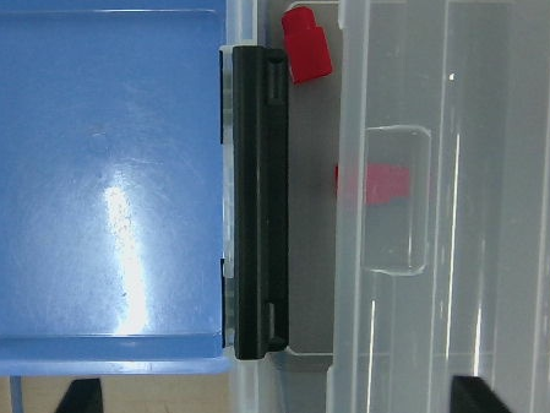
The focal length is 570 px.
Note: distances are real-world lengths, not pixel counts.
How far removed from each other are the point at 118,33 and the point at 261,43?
0.203m

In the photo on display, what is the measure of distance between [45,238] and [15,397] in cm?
14.9

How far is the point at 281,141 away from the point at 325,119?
0.168m

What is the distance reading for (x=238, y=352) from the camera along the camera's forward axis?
1.082 feet

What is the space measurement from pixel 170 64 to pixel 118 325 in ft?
0.768

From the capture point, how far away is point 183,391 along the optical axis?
0.515 meters

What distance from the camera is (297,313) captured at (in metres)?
0.507

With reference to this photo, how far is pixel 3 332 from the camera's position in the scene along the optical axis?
49.6 cm

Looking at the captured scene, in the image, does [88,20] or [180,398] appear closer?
[88,20]

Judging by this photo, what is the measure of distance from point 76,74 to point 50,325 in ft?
0.730

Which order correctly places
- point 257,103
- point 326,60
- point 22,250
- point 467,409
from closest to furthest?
point 467,409, point 257,103, point 326,60, point 22,250

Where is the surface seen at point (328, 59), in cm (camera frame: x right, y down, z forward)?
(4.3, -11.7, 45.0)

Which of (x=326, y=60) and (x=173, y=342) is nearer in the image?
(x=326, y=60)

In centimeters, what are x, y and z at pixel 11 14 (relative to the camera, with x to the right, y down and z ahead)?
(-22.3, -16.3, 46.0)

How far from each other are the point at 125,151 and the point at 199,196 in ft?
0.245

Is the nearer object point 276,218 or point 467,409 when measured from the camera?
point 467,409

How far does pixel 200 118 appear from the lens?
482 millimetres

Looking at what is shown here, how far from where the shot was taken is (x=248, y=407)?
1.118 feet

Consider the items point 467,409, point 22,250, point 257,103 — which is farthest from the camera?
point 22,250

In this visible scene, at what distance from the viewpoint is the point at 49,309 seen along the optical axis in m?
0.496

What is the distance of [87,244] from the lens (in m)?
0.490

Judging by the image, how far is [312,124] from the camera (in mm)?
485

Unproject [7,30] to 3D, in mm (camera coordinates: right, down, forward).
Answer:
(-227, -150, 462)
